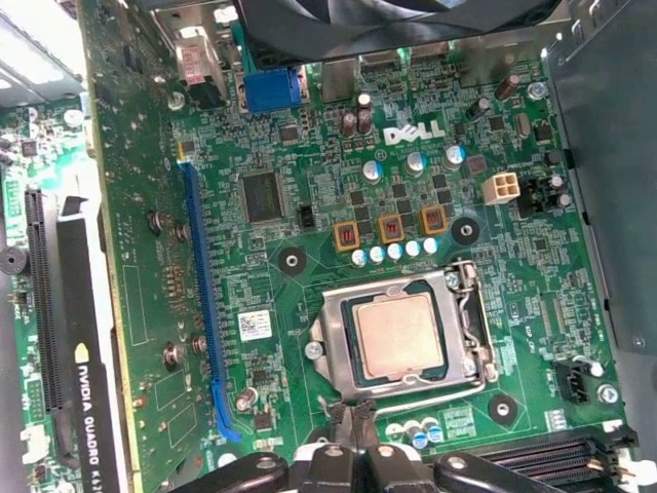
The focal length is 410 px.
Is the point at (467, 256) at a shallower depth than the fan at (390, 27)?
no

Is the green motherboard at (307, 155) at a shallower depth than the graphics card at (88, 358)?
no

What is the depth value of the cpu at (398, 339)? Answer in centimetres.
16.3 centimetres

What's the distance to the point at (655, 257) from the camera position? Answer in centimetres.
14.9 centimetres

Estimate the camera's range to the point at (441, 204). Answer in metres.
0.167 metres

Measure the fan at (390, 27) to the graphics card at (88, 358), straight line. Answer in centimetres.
12.8 centimetres

